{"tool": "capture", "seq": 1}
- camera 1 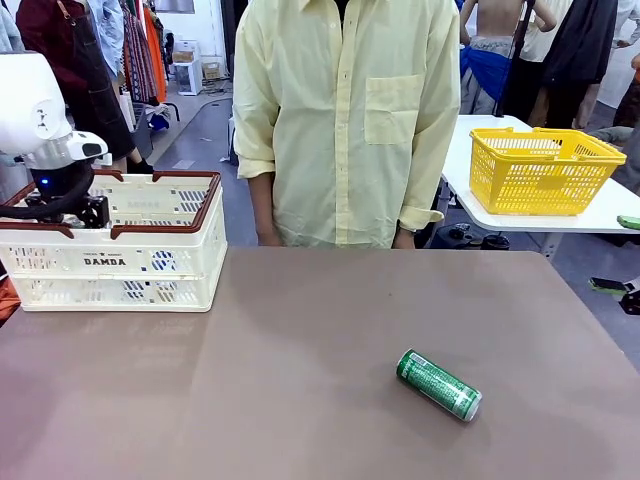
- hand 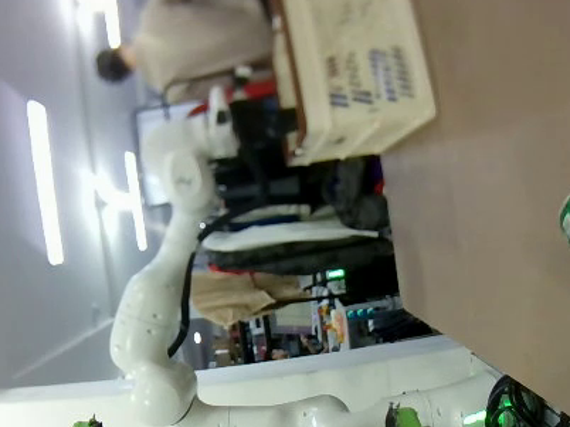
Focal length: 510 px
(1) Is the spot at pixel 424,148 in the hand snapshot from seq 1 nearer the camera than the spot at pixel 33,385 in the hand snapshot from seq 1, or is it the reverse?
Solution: The spot at pixel 424,148 in the hand snapshot from seq 1, by the look of it.
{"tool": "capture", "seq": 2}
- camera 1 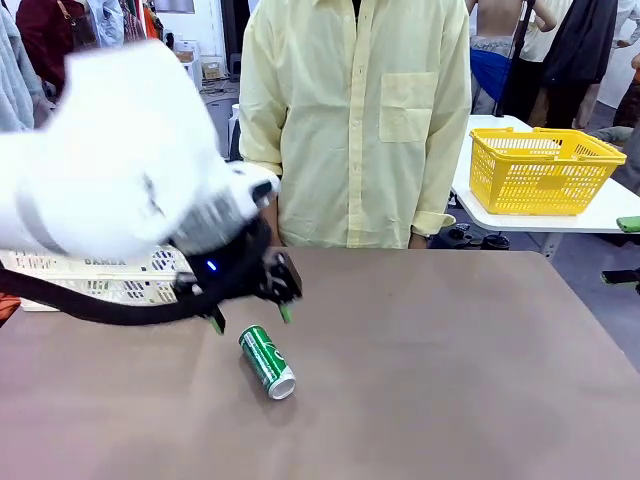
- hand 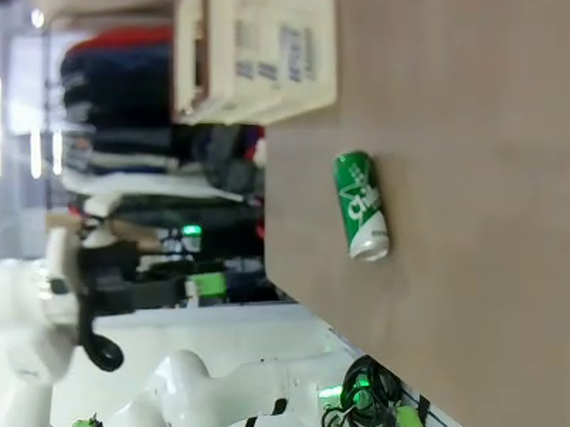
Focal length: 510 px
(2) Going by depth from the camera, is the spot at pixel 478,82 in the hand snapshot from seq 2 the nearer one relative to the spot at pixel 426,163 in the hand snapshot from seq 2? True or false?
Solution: True.
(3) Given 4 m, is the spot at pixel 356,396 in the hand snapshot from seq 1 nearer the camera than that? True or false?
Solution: True.
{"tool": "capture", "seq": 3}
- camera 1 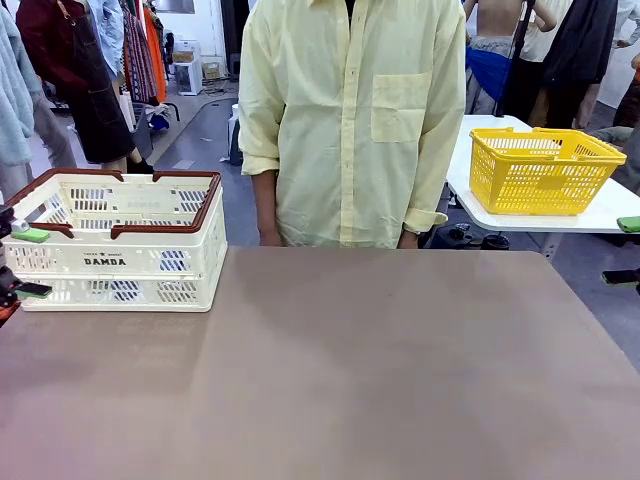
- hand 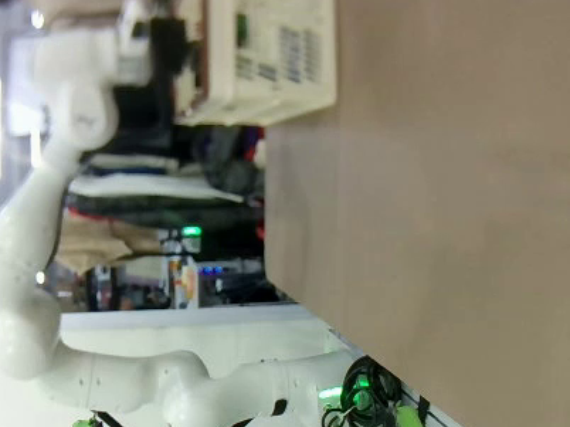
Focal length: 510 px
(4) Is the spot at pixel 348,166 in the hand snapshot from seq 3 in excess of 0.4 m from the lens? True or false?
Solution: True.
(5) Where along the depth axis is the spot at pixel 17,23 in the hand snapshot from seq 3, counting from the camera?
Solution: Maybe 3.96 m.
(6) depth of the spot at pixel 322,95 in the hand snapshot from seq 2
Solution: It's about 0.78 m away.
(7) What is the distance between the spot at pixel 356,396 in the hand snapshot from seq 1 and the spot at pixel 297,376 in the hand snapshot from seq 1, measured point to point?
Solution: About 0.21 m.
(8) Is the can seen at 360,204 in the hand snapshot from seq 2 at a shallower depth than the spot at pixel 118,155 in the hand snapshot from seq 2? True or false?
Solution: True.
